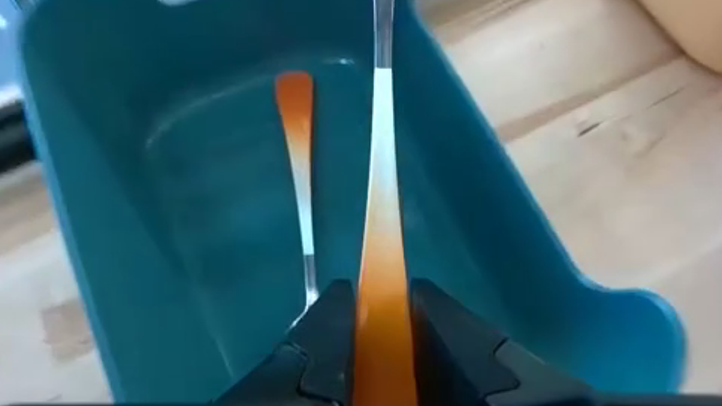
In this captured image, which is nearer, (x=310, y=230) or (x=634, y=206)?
(x=310, y=230)

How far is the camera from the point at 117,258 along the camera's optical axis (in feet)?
0.475

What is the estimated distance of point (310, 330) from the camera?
0.078 metres

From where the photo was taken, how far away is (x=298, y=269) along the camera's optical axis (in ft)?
0.668

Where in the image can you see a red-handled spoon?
(375, 142)

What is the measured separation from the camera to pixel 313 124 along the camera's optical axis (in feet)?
0.749

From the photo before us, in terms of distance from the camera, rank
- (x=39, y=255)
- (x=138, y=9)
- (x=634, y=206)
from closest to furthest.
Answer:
(x=138, y=9), (x=39, y=255), (x=634, y=206)

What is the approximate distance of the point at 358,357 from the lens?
0.292 feet

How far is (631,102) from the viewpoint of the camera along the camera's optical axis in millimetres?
253

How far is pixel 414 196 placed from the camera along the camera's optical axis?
22.1cm

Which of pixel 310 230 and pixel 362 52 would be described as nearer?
pixel 310 230

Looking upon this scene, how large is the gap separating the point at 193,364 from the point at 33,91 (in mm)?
101

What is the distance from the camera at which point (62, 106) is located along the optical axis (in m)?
0.152

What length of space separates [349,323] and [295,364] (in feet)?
0.058

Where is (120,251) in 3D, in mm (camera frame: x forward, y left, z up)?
(150, 77, -16)

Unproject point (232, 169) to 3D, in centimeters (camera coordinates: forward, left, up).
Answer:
(21.7, 5.8, 1.5)

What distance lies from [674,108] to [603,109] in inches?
1.49

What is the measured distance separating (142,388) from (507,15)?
24.7 centimetres
